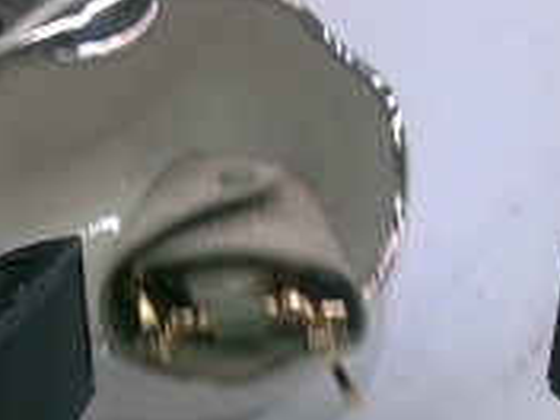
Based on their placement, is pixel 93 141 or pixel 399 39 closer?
pixel 93 141

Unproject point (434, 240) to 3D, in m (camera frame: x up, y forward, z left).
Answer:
(-0.013, 0.286, -0.063)

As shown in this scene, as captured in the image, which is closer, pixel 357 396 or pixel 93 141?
pixel 357 396

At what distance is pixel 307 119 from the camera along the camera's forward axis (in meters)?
0.235

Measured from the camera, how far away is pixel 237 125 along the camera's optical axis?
0.253 m

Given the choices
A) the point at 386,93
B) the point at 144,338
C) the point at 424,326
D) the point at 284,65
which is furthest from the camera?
the point at 424,326

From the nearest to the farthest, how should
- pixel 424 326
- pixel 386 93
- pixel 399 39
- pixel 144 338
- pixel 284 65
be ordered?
pixel 144 338, pixel 386 93, pixel 284 65, pixel 424 326, pixel 399 39

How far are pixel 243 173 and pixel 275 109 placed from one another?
0.198 ft

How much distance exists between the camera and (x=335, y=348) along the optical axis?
0.517 ft

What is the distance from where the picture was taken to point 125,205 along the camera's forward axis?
25.7 cm

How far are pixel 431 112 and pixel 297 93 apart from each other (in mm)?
121

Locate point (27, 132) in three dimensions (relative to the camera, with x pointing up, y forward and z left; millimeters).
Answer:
(24, 214, 78)

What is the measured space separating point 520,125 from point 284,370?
217 millimetres

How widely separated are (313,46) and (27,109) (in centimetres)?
9.0

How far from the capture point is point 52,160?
237mm

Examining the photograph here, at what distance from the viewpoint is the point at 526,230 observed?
0.290m

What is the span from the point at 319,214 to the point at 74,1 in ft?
0.284

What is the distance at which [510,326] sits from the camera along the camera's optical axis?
0.854 ft

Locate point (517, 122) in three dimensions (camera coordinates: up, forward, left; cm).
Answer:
(4.0, 33.2, -11.1)

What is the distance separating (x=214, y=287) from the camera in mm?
157

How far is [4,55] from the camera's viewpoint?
18.0 cm

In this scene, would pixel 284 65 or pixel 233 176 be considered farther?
pixel 284 65
